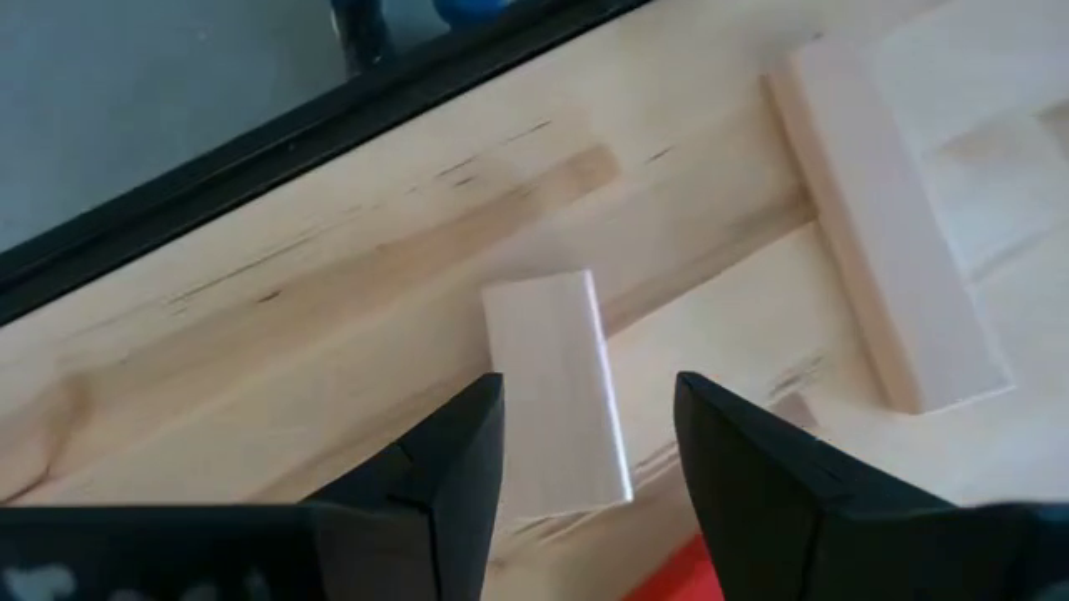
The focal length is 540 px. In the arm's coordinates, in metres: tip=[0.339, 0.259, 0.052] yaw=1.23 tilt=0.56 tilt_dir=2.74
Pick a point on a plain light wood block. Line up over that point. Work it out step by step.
Plain light wood block: pixel (565, 464)
Where the gripper would land: (578, 397)
Error right in the picture ≈ -0.004 m
Error up in the picture ≈ -0.017 m
Picture right, in the arm's axes = (cos(yaw), sin(yaw)) = (cos(1.23), sin(1.23)) = (0.334, 0.942)
Picture up, in the arm's axes = (-sin(yaw), cos(yaw)) = (-0.942, 0.334)
Move = error right * picture right + error up * picture up = -0.004 * (0.334, 0.942) + (-0.017) * (-0.942, 0.334) = (0.015, -0.009) m
Target = tip + move = (0.339, 0.259) + (0.015, -0.009) = (0.354, 0.250) m
Length of the move = sqrt(0.015^2 + (-0.009)^2) = 0.017 m
Lined up before the move (within 0.02 m)? 0.017 < 0.02, so yes
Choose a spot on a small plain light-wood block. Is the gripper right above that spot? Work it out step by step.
Small plain light-wood block: pixel (941, 368)
Where the gripper would land: (578, 397)
Error right in the picture ≈ 0.107 m
Error up in the picture ≈ 0.008 m
Picture right, in the arm's axes = (cos(yaw), sin(yaw)) = (cos(1.23), sin(1.23)) = (0.334, 0.942)
Picture up, in the arm's axes = (-sin(yaw), cos(yaw)) = (-0.942, 0.334)
Move = error right * picture right + error up * picture up = 0.107 * (0.334, 0.942) + 0.008 * (-0.942, 0.334) = (0.028, 0.103) m
Target = tip + move = (0.339, 0.259) + (0.028, 0.103) = (0.367, 0.362) m
Length of the move = sqrt(0.028^2 + 0.103^2) = 0.107 m
Lined up (within 0.02 m)? 0.107 >= 0.02, so no
